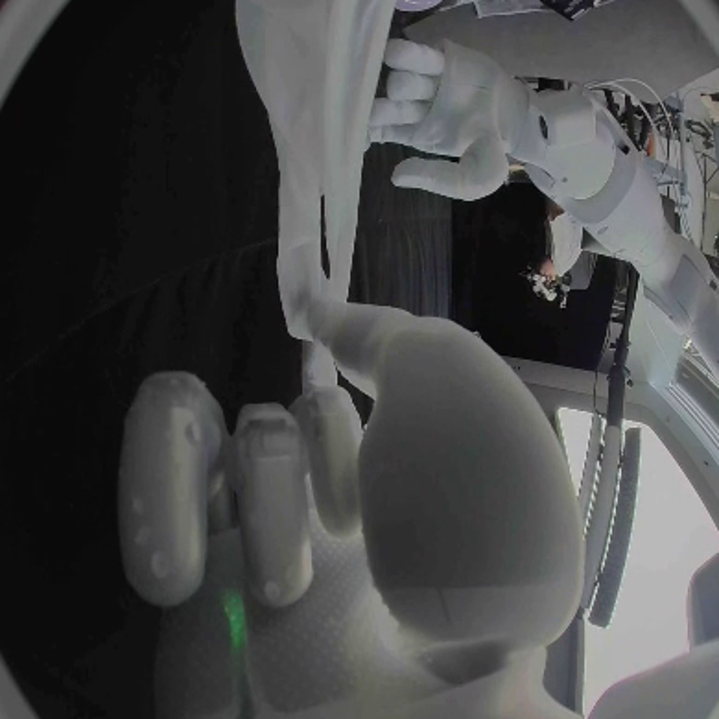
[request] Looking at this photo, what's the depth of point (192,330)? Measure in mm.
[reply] The camera is 370 mm from point (192,330).
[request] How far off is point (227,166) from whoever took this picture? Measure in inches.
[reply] Estimated at 15.1 in.
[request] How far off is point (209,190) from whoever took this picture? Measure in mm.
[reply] About 361 mm.
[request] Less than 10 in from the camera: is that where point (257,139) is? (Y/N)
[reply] N.
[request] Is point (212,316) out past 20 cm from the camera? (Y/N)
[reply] Y.
